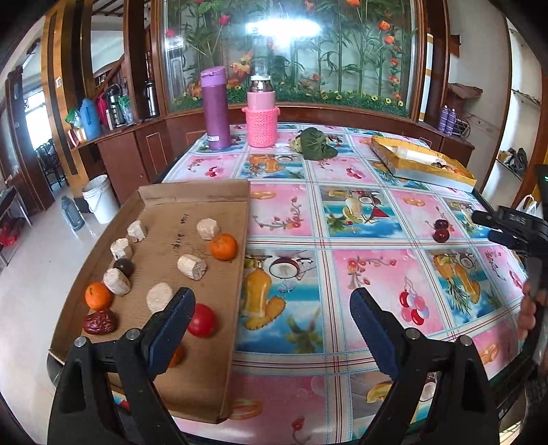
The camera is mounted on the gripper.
> Estimate depth: the purple flask at x=216, y=110.
About 446 mm.
> How far is the flat cardboard tray at x=206, y=195 from where the picture was taken?
Looks like 324 mm.
> distance from camera to the pink knitted bottle at x=262, y=116?
The depth is 449 mm.
> dist the white bucket at x=99, y=199 to the purple flask at x=216, y=110?
About 1602 mm, straight-line.
> Which is farther from the spot the photo was taken from, the dark round fruit at x=124, y=267 or the red tomato at x=203, y=320?
Probably the dark round fruit.
> depth from camera for the point at x=264, y=389
About 138 mm.
